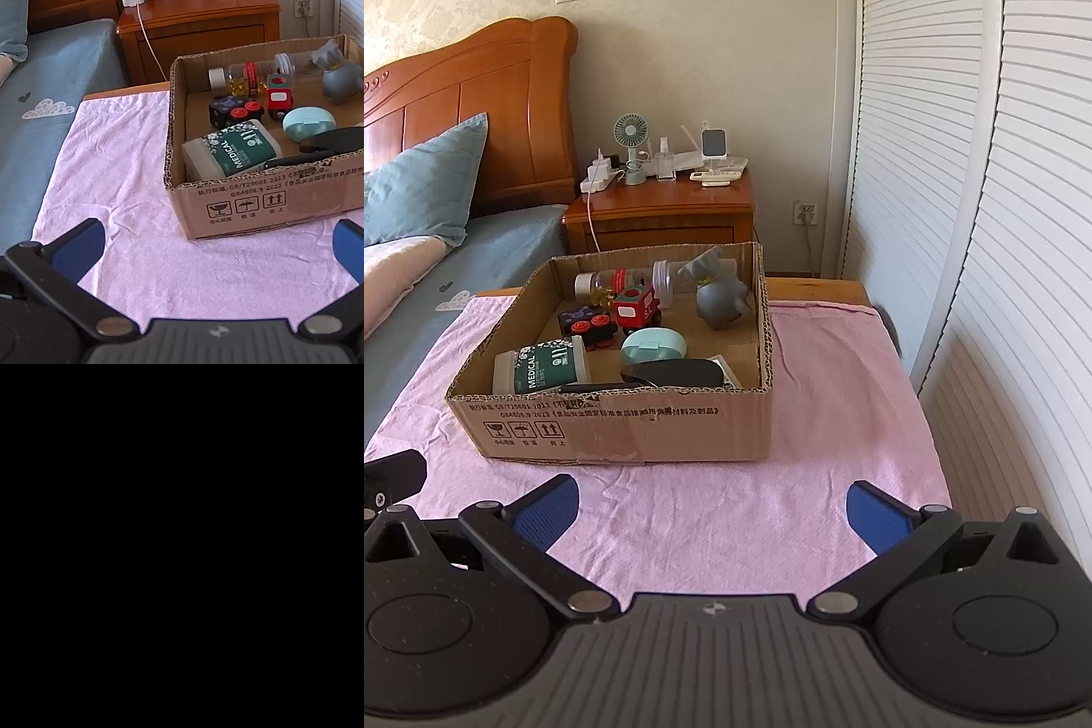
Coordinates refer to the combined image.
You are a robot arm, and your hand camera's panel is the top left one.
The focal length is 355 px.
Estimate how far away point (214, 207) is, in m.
0.292
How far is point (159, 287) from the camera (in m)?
0.289
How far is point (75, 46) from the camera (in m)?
0.908
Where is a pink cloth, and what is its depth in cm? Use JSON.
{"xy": [137, 199], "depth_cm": 37.1}
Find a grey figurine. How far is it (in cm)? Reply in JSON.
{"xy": [339, 76], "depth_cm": 40.1}
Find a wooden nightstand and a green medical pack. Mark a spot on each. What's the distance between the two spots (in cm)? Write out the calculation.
Wooden nightstand: at (199, 24), depth ~ 95.8 cm
Green medical pack: at (237, 150), depth ~ 32.9 cm
Gap in the image plane ~ 34.0 cm
Depth gap = 95.8 - 32.9 = 62.9 cm
Straight-line distance = sqrt(gap in the image plane**2 + depth gap**2) = sqrt(34.0**2 + 62.9**2) = 71.5 cm
